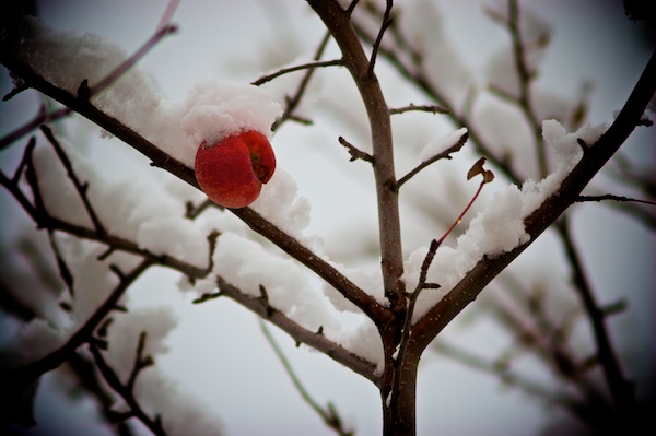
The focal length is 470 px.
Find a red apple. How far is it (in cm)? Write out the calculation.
Location: (235, 168)
Edges: (202, 189), (270, 144)
Apparent size = √((270 − 202)² + (189 − 144)²) = 82 px
True size ≈ 6.5 cm
Depth = focal length × true size ÷ apparent size = 470 × 6.5 ÷ 82 = 37.3 cm
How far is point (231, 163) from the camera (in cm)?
37.4
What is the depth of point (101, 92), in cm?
38.0
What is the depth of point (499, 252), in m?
0.392
